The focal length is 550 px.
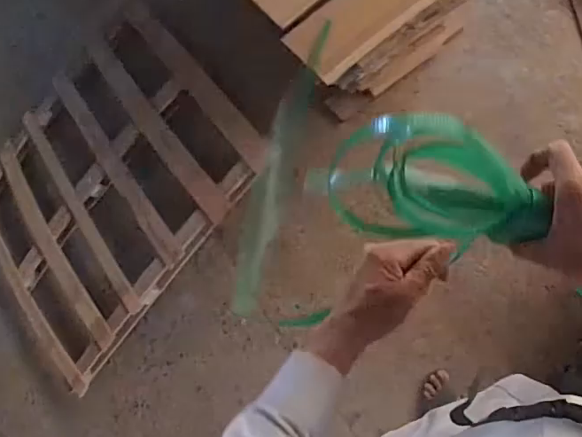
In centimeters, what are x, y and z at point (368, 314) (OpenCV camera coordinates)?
(7.1, 8.8, 49.1)

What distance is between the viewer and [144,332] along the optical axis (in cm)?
169.1

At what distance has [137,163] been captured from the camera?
1829 mm

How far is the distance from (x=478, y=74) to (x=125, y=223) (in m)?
1.218

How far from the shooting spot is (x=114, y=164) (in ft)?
6.120

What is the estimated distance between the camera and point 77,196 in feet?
6.253

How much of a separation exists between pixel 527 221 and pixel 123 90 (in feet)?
5.904

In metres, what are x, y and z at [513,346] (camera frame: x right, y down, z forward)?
(0.603, 0.347, 1.361)

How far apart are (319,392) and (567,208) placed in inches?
10.46

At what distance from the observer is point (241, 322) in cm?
160.7

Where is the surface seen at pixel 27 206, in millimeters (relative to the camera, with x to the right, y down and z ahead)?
(-1072, -98, 1997)

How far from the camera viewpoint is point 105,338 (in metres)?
1.725

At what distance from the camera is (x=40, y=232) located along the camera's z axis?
76.14 inches

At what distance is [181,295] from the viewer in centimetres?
166.2

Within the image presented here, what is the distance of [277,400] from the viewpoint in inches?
18.35
